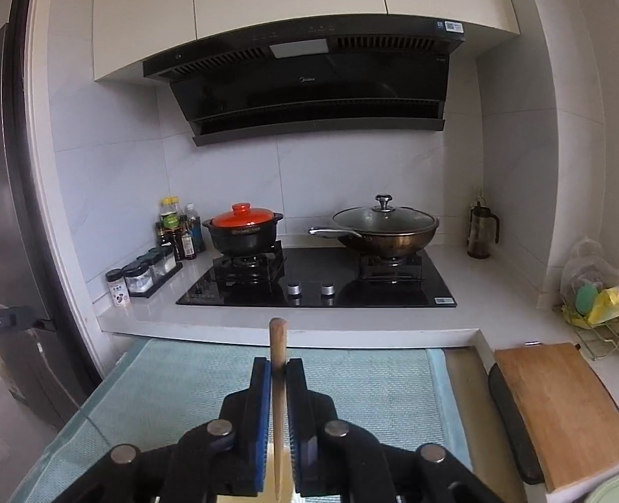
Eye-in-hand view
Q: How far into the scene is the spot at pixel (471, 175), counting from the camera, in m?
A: Roughly 1.056 meters
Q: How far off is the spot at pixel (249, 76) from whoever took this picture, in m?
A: Roughly 0.857 meters
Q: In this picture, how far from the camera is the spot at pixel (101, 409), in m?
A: Roughly 0.491 meters
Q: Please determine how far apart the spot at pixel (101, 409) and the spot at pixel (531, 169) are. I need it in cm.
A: Roughly 122.9 centimeters
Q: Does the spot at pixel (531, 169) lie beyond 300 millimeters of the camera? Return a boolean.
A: True
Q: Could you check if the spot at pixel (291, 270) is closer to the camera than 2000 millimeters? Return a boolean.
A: True
